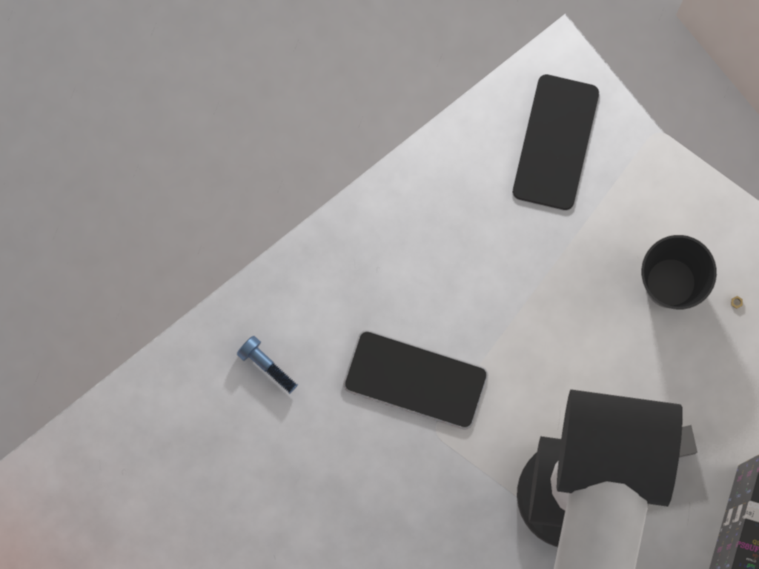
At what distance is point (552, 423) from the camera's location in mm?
3206

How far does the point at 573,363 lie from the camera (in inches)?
126.57

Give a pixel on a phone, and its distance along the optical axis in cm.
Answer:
(415,379), 320.4 cm

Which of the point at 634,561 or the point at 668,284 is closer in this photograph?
the point at 634,561

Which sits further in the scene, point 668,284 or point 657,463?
point 668,284

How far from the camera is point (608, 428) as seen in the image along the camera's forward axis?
8.215 ft

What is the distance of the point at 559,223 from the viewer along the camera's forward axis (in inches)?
127.45

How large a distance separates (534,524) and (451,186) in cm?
40.9

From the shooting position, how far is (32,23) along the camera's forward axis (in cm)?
410.5

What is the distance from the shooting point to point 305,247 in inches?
127.32

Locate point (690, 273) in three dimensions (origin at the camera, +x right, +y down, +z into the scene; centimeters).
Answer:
(36.3, -1.3, 322.5)

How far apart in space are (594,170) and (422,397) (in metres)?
0.34

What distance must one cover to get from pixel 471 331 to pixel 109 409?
0.43m

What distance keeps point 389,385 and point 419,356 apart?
4.8 centimetres

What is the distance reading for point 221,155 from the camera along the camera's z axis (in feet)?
13.38

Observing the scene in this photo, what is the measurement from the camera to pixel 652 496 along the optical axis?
2.52 m

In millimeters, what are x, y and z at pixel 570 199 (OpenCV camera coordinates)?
(223, -99, 3232)
